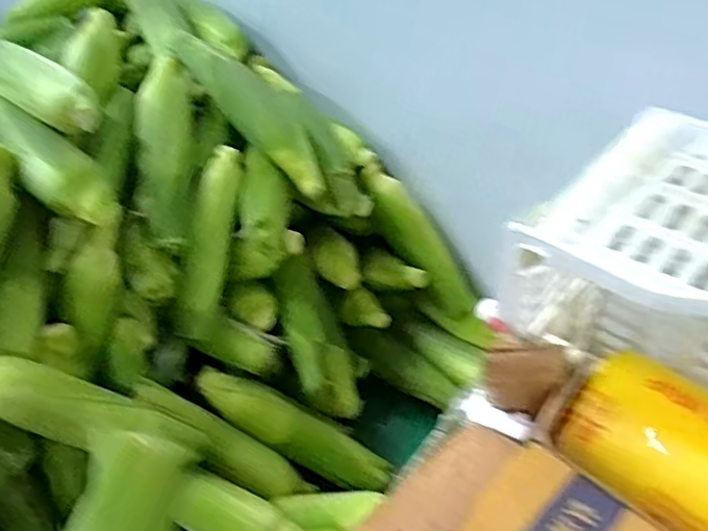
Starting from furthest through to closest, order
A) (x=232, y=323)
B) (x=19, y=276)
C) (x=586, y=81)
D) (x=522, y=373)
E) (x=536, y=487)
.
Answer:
(x=586, y=81)
(x=232, y=323)
(x=19, y=276)
(x=522, y=373)
(x=536, y=487)

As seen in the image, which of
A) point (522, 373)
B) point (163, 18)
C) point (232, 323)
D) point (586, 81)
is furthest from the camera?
point (586, 81)

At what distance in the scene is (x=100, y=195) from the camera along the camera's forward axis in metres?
0.599

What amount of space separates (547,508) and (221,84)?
1.813 ft

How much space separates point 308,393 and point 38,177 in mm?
352

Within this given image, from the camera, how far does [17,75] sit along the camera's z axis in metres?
0.598

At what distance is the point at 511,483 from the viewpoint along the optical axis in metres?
0.403

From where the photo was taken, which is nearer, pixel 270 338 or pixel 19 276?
pixel 19 276

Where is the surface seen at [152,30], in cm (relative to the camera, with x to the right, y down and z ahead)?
(-25.6, -29.8, 80.1)

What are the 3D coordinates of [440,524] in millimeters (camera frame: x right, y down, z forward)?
(54, 160, 391)

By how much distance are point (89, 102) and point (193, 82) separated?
0.157 m

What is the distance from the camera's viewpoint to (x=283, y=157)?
696 mm

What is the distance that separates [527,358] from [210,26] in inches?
24.15

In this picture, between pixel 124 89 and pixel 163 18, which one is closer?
pixel 124 89

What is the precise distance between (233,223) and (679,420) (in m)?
0.454

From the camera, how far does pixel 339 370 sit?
2.370 ft

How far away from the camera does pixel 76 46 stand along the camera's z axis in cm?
67.8

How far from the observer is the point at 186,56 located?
0.742 metres

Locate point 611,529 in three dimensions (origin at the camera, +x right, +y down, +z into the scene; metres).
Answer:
(0.152, 0.156, 0.376)

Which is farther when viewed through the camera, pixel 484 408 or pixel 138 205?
pixel 138 205

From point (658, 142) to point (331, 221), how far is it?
475 mm

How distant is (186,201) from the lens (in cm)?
65.9

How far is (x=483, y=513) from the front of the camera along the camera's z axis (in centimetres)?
39.0
